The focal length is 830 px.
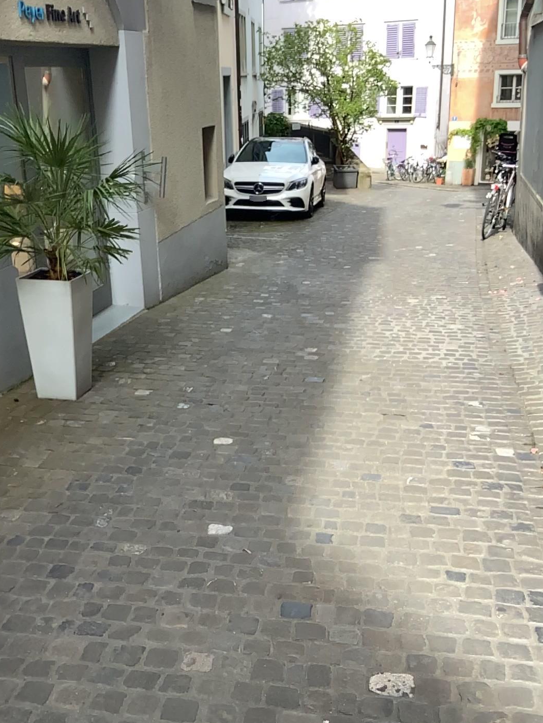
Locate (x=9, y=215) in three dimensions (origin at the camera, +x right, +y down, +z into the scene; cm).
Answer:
(-142, -79, 443)

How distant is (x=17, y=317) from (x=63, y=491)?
178cm

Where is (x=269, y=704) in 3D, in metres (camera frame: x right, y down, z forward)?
(-0.01, 0.92, 2.22)

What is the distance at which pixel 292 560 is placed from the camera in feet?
9.67

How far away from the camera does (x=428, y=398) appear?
4.62 m

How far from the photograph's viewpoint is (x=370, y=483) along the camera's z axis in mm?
3583

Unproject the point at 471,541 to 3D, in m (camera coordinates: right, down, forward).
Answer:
(0.74, 0.67, 3.09)

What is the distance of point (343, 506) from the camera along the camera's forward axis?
3.37 meters

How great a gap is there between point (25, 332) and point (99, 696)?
2.69m

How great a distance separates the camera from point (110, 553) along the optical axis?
117 inches

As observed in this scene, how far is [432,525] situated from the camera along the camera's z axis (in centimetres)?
321

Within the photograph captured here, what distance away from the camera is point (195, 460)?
3.81 metres

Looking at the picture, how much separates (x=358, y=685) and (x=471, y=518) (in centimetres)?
114

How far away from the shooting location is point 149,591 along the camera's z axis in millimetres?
2736

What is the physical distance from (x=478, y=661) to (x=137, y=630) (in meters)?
1.02

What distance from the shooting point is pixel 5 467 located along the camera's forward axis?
3680 millimetres
